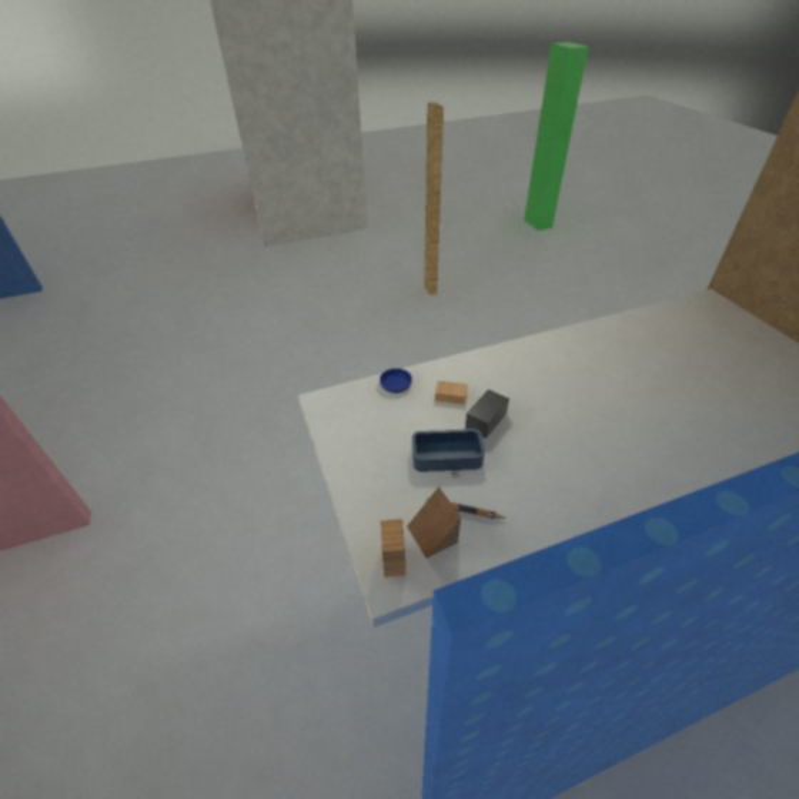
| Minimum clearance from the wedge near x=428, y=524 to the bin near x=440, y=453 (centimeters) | 8.7 centimeters |
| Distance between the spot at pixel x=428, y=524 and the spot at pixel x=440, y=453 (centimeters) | 17.5 centimeters |
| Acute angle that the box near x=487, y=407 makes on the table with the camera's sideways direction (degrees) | 53 deg |
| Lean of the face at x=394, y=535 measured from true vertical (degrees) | 90 deg |
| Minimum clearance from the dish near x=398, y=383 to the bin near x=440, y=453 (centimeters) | 14.2 centimeters |
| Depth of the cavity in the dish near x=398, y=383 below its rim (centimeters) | 1.6 centimeters |
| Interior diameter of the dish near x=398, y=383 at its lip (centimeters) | 6.8 centimeters |
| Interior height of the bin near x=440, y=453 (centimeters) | 2.9 centimeters |
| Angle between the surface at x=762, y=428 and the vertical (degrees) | 90 deg |
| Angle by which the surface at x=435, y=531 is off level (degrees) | 51 deg |
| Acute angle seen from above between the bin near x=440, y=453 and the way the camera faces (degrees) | 89 deg |
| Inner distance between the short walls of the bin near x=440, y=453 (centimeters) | 11.9 centimeters |
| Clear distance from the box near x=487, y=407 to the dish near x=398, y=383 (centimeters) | 15.5 centimeters |
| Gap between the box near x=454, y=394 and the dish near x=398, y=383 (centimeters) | 5.5 centimeters |
